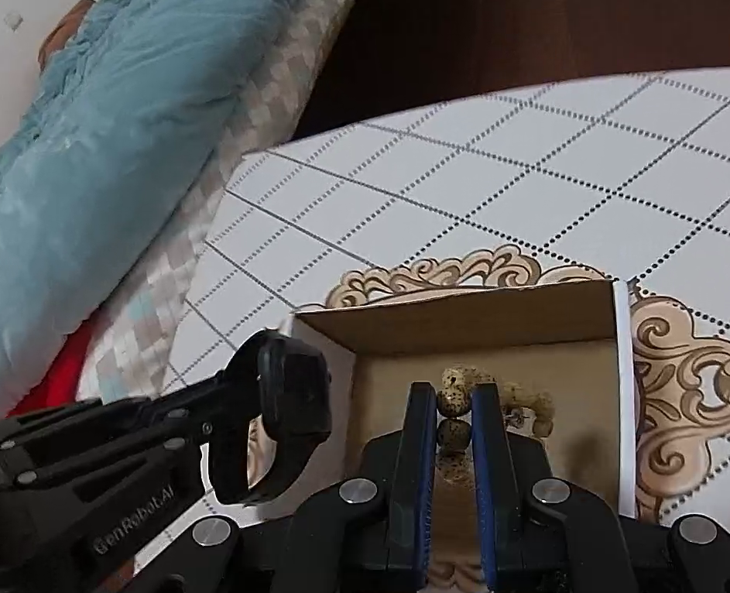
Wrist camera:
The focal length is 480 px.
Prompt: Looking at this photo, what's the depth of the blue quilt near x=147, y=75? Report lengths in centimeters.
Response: The blue quilt near x=147, y=75 lies at roughly 45.3 centimeters from the camera.

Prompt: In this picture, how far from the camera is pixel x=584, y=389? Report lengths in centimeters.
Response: The distance between the lens and pixel x=584, y=389 is 23.4 centimeters.

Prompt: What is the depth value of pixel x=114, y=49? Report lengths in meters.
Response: The distance from the camera to pixel x=114, y=49 is 0.497 meters.

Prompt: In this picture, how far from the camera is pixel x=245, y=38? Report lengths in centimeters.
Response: The z-distance from the camera to pixel x=245, y=38 is 50.4 centimeters.

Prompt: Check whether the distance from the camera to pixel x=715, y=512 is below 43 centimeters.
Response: Yes

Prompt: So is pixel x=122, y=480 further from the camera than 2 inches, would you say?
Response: Yes

